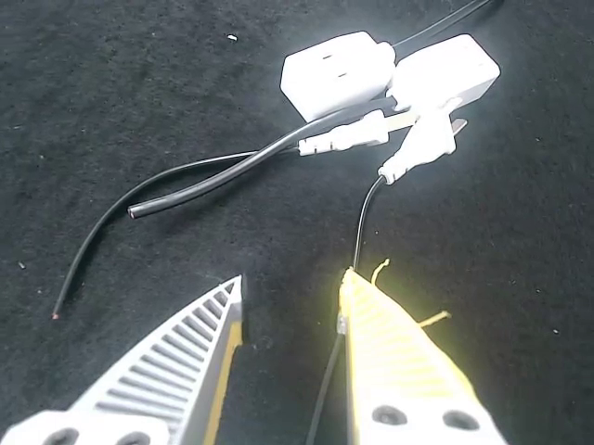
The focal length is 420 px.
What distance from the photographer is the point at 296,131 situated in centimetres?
18.4

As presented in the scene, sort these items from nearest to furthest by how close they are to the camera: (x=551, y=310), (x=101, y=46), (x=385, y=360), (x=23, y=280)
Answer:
(x=385, y=360), (x=23, y=280), (x=551, y=310), (x=101, y=46)

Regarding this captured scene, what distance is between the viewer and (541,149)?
21.3 cm

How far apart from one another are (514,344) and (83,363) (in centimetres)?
16.4

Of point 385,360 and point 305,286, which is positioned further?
point 305,286

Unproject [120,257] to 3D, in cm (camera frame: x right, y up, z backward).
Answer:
(-6.4, -1.5, -16.3)

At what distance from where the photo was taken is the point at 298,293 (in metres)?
0.17

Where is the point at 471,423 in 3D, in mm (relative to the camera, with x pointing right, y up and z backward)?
(32, -36, -74)

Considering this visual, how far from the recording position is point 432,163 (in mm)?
200

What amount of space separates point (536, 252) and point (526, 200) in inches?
1.02

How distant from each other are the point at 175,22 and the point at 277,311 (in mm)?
155

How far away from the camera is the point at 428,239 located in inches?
7.24

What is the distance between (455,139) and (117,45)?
0.559 ft

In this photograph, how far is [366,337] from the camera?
3.87 inches

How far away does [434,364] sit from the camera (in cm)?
8.7

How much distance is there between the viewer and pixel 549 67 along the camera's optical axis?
23.9cm

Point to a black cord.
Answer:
(361,219)

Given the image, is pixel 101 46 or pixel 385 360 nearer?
pixel 385 360
